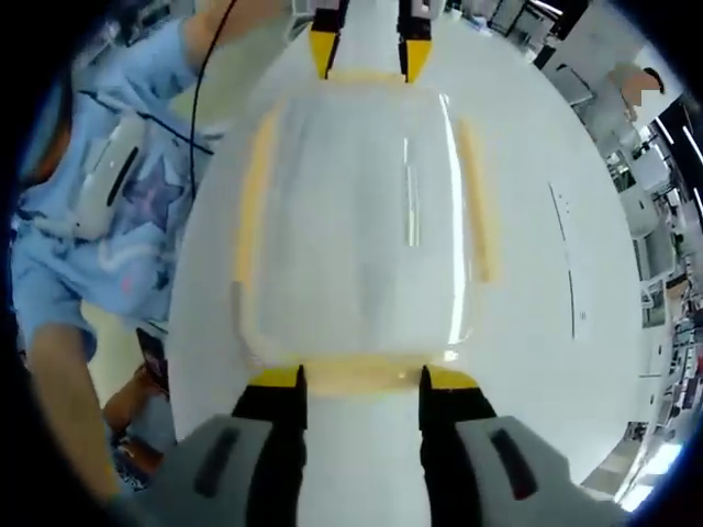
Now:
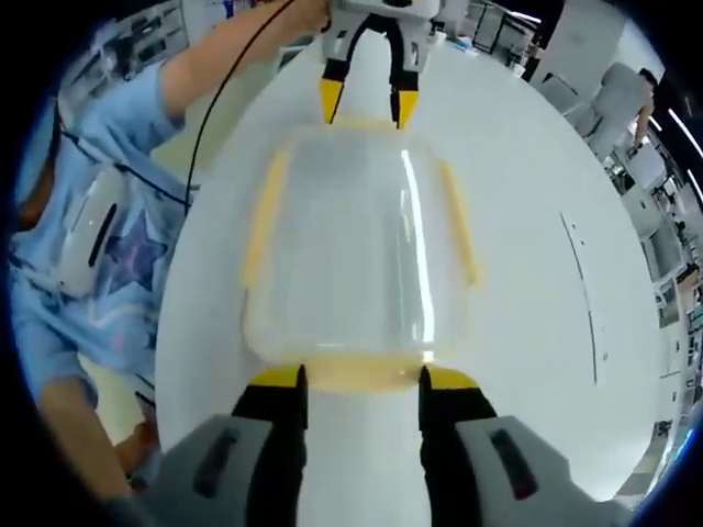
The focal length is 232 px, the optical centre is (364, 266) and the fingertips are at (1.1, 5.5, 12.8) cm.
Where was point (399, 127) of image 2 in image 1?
[408, 81]
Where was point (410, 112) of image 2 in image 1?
[420, 65]
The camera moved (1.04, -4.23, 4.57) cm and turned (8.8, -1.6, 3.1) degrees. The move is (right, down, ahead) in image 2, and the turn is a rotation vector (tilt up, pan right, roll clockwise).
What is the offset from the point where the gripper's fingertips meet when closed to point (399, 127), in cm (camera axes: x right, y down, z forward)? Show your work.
Match in image 1: (408, 81)
Lens distortion: too large to triangulate
Depth ≈ 19.7 cm
Right of the camera ≈ 3.4 cm
Down from the camera ≈ -13.7 cm
Offset = (right, down, depth) − fingertips = (3.4, -13.7, 19.7) − (1.1, 5.5, 12.8) = (2.3, -19.2, 6.9) cm
Would closing now pinch that exact spot? no
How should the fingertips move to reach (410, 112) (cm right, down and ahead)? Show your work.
Match in image 1: (420, 65)
Lens distortion: too large to triangulate
Depth ≈ 18.5 cm
Right of the camera ≈ 4.4 cm
Down from the camera ≈ -15.0 cm
Offset = (right, down, depth) − fingertips = (4.4, -15.0, 18.5) − (1.1, 5.5, 12.8) = (3.3, -20.5, 5.7) cm
Would closing now pinch that exact spot? no
